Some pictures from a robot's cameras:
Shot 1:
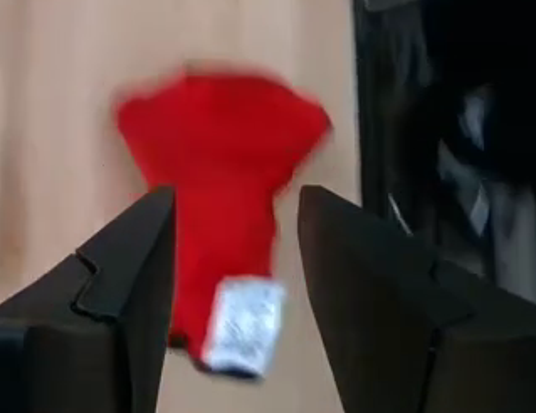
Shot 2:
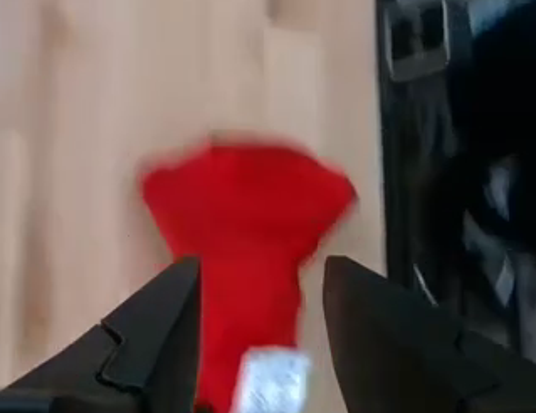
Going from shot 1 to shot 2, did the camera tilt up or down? up
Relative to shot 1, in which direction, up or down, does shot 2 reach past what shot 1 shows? up
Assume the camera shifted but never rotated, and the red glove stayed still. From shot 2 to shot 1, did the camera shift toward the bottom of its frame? yes
